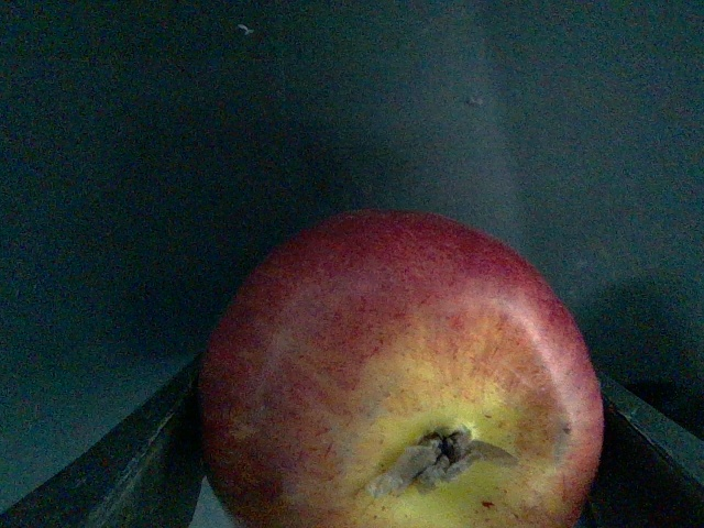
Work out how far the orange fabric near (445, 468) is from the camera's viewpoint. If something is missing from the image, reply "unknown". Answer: unknown
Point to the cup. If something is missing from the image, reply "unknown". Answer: unknown
